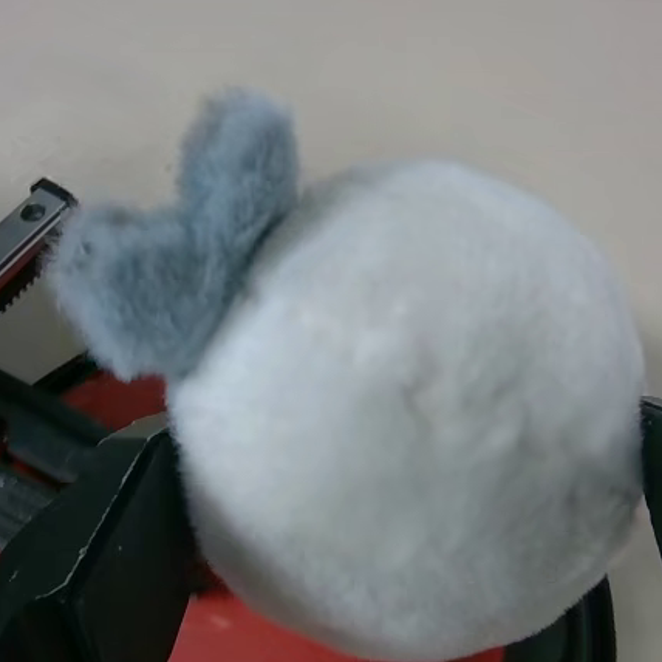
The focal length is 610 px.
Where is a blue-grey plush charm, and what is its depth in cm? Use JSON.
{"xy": [396, 351], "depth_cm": 7.3}
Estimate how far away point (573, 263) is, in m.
0.087
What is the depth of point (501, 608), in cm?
8.1
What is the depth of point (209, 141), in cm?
7.6
